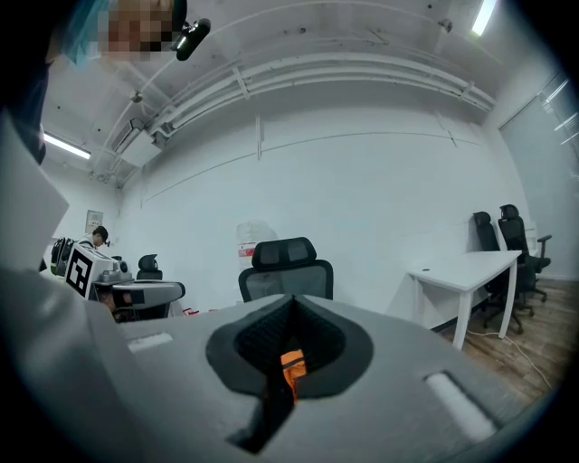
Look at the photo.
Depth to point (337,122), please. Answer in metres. 1.243 metres
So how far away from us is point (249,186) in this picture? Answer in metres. 1.339 metres
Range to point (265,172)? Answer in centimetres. 132.4 centimetres
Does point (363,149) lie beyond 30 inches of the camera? yes
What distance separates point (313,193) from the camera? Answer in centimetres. 120.2 centimetres
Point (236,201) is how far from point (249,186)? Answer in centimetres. 19.9 centimetres
